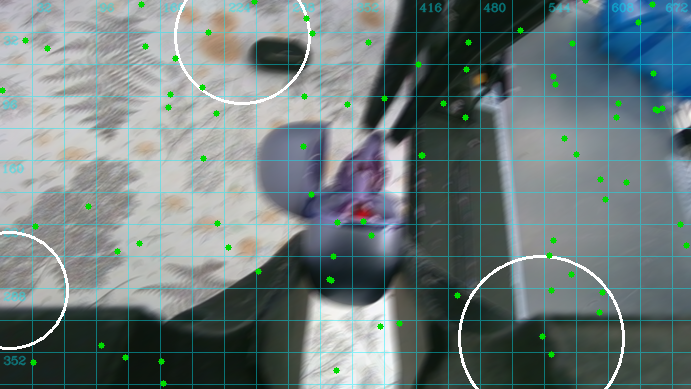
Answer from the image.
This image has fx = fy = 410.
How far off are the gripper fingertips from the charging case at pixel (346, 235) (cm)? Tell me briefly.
Right now, the charging case at pixel (346, 235) is 4.7 centimetres from the gripper tips.

